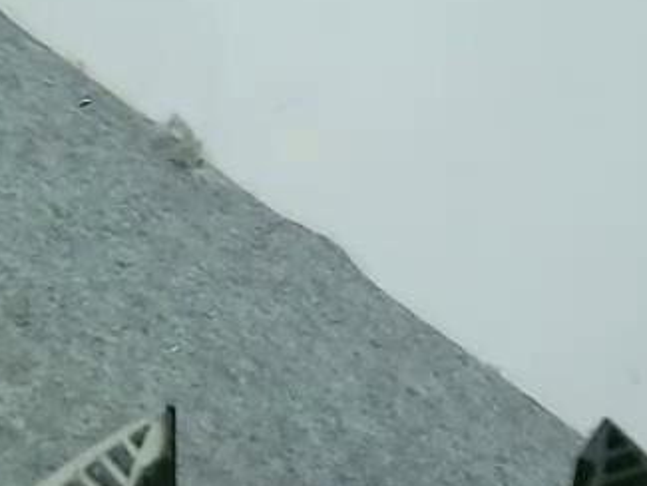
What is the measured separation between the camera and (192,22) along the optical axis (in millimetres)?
477

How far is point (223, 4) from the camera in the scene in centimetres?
47.3

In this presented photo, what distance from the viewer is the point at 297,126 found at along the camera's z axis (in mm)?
478

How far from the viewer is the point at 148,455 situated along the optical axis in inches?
4.32

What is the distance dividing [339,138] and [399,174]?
0.036 m

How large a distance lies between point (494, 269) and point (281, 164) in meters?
0.126

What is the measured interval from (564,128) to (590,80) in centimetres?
2.5

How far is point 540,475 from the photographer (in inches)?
13.19

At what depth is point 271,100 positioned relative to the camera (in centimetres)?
47.7

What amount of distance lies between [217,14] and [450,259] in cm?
17.7

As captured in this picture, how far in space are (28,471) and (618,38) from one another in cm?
31.8

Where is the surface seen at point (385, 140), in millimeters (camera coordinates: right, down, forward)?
(32, -53, 470)

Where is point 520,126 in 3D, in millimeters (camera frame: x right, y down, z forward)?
(95, -56, 446)

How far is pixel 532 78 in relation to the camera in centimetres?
43.5

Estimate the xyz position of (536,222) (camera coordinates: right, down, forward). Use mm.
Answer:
(107, -10, 460)

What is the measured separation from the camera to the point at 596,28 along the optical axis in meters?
0.420

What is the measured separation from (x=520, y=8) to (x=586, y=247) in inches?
4.76

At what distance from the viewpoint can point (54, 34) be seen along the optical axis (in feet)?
1.612
